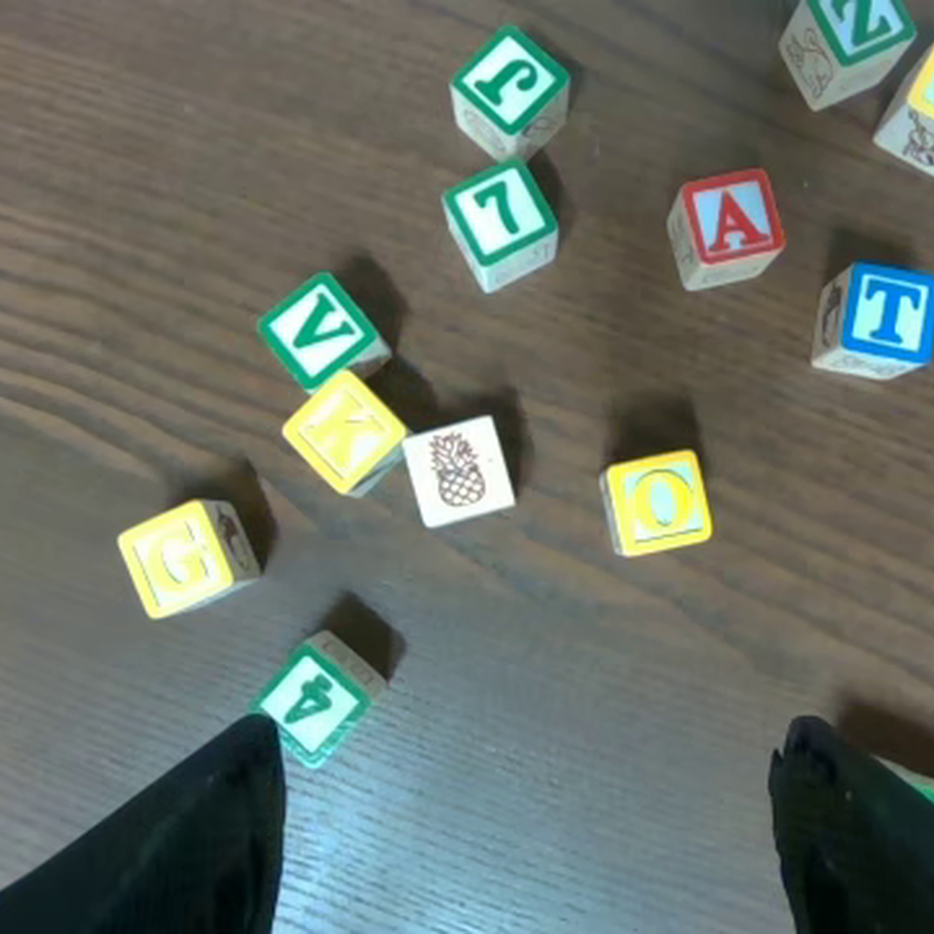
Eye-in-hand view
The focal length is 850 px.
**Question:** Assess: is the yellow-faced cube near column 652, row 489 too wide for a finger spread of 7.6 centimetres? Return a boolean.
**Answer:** False

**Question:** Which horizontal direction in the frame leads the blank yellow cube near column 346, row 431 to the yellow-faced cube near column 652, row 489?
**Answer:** Right.

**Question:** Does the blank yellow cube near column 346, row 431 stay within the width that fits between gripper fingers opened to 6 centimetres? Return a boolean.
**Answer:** True

